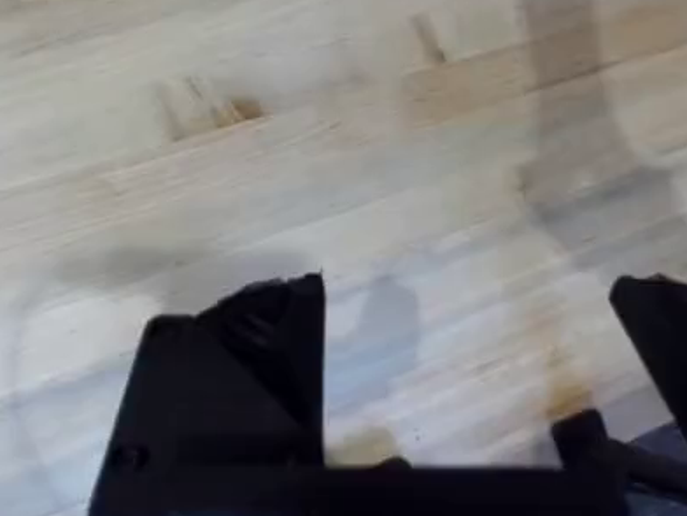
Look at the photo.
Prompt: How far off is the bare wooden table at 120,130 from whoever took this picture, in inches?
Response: 18.4 inches.

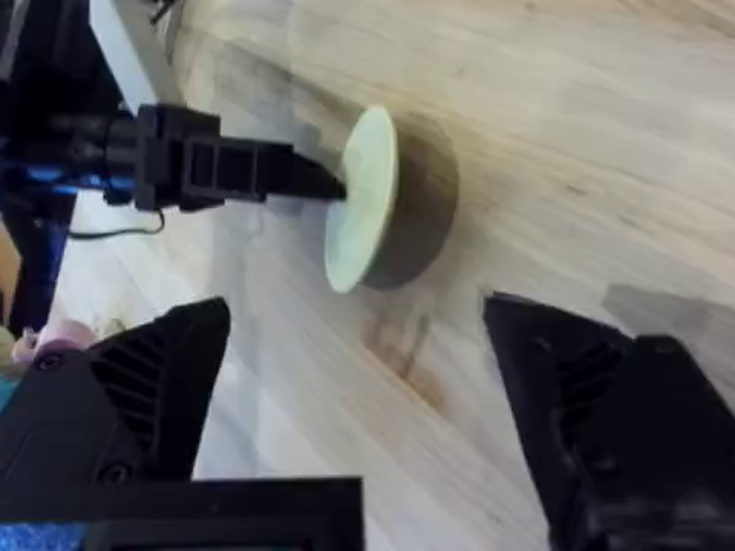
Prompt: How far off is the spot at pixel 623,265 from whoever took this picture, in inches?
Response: 10.3 inches.

